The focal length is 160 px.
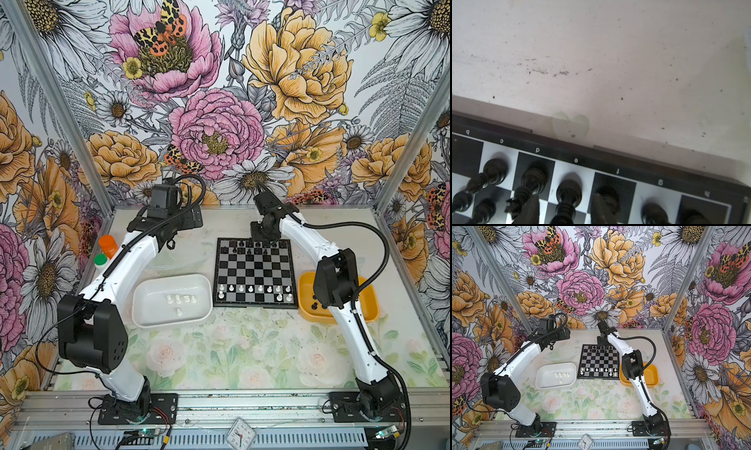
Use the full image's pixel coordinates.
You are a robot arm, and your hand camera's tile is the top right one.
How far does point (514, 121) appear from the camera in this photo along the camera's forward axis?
0.137 m

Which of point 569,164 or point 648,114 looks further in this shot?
point 648,114

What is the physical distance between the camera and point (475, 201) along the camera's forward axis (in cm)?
12.0

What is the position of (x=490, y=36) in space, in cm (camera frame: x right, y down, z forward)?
(-10.4, -6.7, 13.4)

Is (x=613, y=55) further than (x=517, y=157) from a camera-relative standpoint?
Yes

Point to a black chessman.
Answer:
(565,211)

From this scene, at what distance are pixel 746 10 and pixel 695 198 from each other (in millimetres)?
140

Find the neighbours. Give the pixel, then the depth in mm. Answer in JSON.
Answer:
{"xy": [533, 178], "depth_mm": 115}

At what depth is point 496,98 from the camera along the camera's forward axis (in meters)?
0.135

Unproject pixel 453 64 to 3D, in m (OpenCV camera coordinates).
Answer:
(-0.144, -0.043, 0.131)

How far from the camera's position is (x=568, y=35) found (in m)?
0.141

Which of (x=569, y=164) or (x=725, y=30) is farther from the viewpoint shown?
(x=725, y=30)

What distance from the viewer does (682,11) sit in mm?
149

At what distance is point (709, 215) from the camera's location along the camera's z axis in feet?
0.450

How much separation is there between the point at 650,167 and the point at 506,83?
0.453 ft

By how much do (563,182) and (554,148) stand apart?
0.082ft

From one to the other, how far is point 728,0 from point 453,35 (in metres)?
0.240

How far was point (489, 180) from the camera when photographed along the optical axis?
0.354 ft

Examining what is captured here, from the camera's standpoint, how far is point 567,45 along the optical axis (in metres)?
0.141
